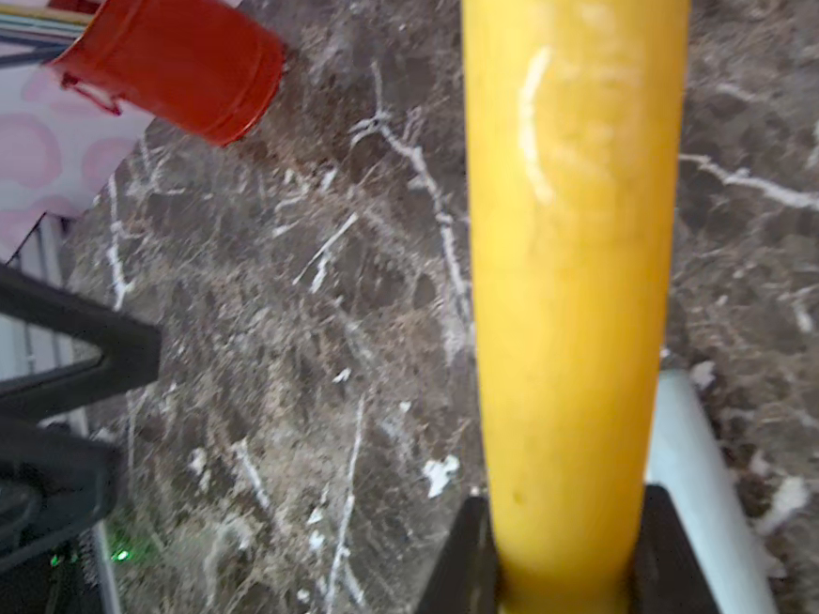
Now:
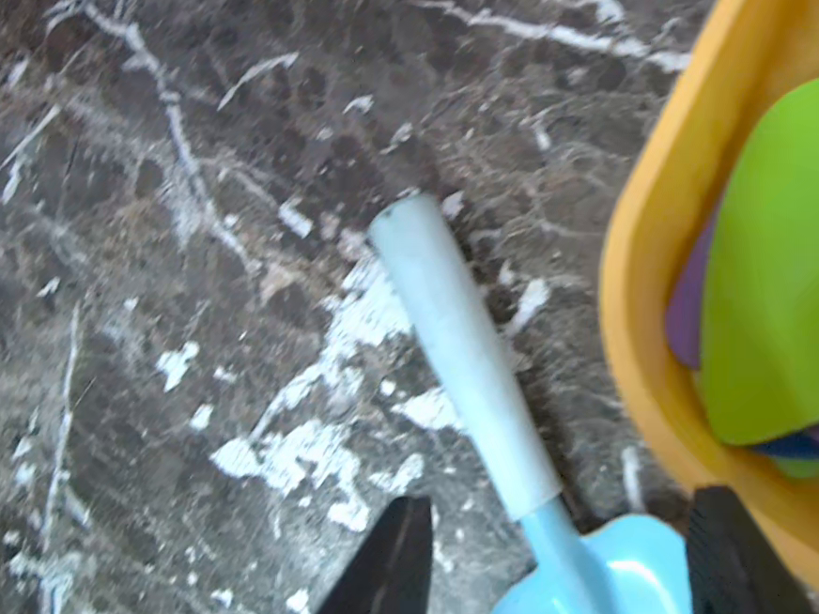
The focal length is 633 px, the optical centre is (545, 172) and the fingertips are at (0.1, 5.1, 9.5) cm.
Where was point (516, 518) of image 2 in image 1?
out of view
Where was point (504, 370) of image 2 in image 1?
[758, 578]
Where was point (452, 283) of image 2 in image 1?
[705, 470]
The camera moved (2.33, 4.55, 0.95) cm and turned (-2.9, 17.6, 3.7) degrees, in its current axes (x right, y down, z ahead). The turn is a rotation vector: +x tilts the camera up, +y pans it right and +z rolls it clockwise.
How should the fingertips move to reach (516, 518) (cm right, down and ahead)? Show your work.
Match in image 1: out of view, so can't triangulate
Depth by eye ~ 18.9 cm
Right of the camera ~ -0.9 cm
Down from the camera ~ 9.7 cm
From the fingertips = (right, down, depth) - fingertips = (-0.9, 9.7, 18.9) - (0.1, 5.1, 9.5) = (-1.0, 4.6, 9.4) cm
Would the fingertips close on that exact spot? no
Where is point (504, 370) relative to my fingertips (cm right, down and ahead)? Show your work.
Match in image 1: (758, 578)
Lens distortion: small, but non-square pixels can throw off triangulation
Depth by eye ~ 20.0 cm
Right of the camera ~ -1.3 cm
Down from the camera ~ 5.8 cm
From the fingertips = (right, down, depth) - fingertips = (-1.3, 5.8, 20.0) - (0.1, 5.1, 9.5) = (-1.4, 0.7, 10.5) cm
Would the fingertips close on that exact spot? no
